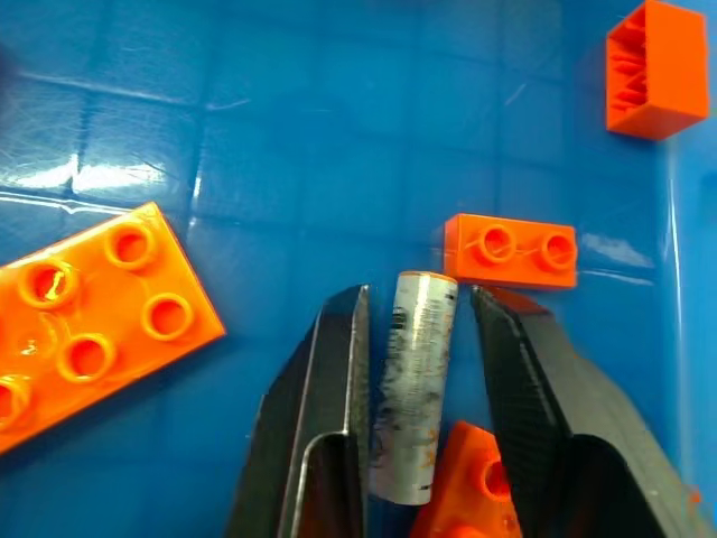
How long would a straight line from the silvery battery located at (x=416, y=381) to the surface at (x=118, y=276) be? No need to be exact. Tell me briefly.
Around 7 cm.
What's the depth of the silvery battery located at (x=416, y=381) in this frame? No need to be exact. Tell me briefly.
Depth: 10 cm.
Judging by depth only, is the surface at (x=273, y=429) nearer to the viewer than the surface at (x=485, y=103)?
yes
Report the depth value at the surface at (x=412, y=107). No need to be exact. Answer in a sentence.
It's 13 cm away.
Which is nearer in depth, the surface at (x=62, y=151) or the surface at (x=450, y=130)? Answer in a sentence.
The surface at (x=62, y=151) is closer.
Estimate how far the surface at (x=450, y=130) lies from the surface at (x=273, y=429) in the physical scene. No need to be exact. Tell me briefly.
Just about 10 cm.
